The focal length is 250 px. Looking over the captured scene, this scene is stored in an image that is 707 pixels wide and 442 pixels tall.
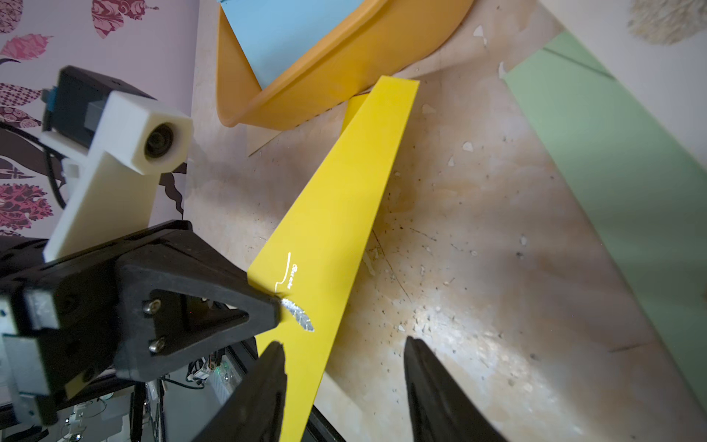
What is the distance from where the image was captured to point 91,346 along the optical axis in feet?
0.411

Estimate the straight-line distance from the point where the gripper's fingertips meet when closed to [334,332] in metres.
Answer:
0.046

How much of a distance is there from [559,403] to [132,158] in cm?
21.7

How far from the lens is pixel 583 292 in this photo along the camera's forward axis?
0.103 metres

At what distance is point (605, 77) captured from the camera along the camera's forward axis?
0.332 feet

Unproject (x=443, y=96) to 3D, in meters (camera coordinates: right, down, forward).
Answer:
(0.060, -0.066, 0.151)

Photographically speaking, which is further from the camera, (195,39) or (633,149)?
(195,39)

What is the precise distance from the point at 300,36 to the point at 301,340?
0.216 meters

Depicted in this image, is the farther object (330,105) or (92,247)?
(330,105)

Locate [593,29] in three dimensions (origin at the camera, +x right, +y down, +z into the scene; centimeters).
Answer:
(10.5, -7.2, 10.4)

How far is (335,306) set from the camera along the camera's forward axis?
0.449 ft

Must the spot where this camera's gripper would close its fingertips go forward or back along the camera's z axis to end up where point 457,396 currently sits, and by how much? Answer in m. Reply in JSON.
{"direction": "back", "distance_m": 0.030}

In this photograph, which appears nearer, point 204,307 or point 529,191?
point 529,191

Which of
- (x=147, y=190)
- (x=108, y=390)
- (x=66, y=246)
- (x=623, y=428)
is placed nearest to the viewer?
(x=623, y=428)

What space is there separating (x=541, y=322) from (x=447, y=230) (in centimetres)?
5.7

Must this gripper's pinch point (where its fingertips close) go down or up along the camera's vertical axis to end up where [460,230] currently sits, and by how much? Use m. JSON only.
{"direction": "up", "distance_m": 0.042}

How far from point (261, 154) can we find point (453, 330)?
0.282 meters

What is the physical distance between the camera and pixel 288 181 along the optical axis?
0.273m

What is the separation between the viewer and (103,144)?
11.4 cm

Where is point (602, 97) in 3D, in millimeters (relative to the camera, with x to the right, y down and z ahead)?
(106, -44, 101)

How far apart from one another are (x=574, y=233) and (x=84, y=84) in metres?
0.225

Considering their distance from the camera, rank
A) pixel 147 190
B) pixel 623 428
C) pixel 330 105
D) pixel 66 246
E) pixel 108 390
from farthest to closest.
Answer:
pixel 108 390, pixel 330 105, pixel 147 190, pixel 66 246, pixel 623 428

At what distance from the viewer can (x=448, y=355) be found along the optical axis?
0.141 metres

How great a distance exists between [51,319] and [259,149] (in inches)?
10.01

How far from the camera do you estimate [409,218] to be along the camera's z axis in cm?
16.3

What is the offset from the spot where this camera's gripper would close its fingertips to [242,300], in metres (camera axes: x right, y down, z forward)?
(-0.056, -0.007, 0.038)

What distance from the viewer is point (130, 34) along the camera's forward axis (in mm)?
571
